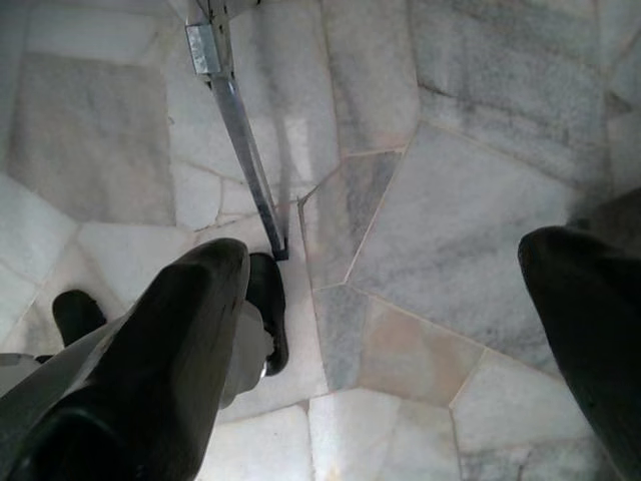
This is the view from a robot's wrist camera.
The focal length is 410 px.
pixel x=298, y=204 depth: 643 millimetres
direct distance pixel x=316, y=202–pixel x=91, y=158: 366 millimetres
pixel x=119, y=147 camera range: 638 millimetres
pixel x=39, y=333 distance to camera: 657 millimetres
